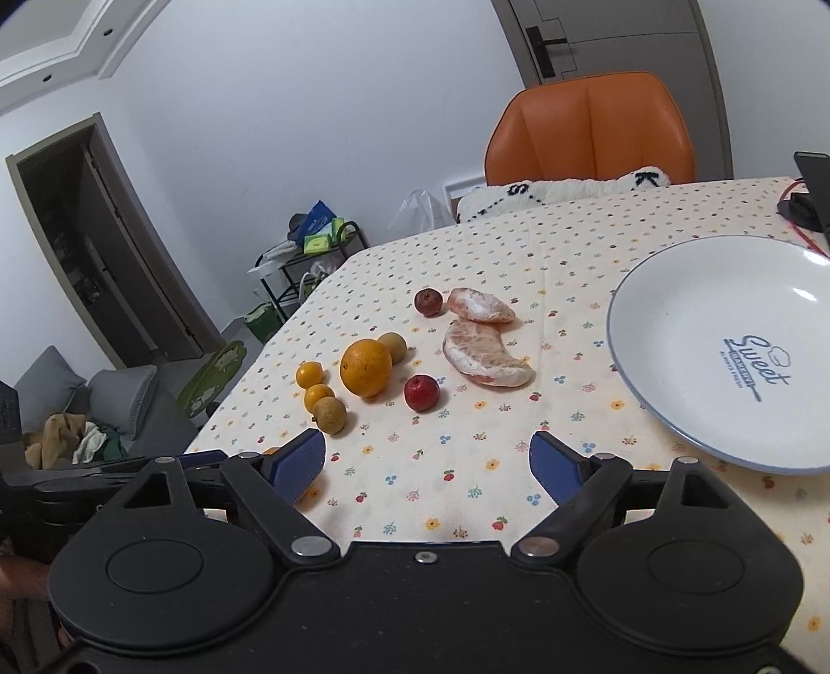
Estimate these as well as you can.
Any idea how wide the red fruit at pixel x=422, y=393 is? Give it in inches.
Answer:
1.0 in
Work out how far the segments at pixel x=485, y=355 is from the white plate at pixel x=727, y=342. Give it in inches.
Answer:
6.6 in
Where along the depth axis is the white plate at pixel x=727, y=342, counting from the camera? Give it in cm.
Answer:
19.4 cm
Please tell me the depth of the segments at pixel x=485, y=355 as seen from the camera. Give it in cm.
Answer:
26.3 cm
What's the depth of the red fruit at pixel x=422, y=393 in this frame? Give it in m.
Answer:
0.260 m
